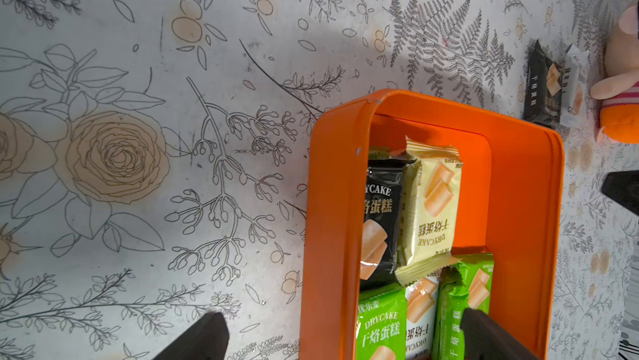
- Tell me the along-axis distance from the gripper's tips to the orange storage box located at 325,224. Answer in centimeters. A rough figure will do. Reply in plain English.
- Looking down the gripper's axis, the fingertips are behind the orange storage box located at 325,224 by 5 centimeters.
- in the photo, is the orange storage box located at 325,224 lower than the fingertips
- No.
